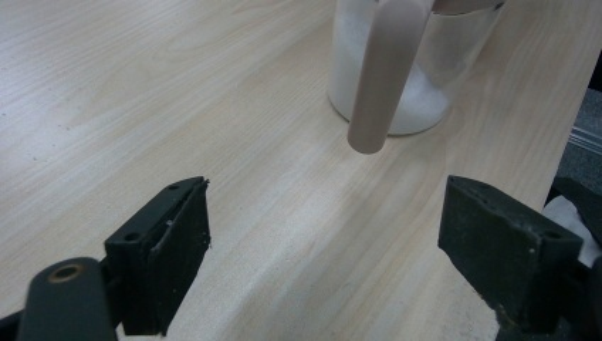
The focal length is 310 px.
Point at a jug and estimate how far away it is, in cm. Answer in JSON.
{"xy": [408, 43], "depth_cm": 10.9}
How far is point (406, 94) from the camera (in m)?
0.163
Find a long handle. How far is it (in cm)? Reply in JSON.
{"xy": [399, 19], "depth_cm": 10.5}
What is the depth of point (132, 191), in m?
0.163
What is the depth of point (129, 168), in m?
0.171
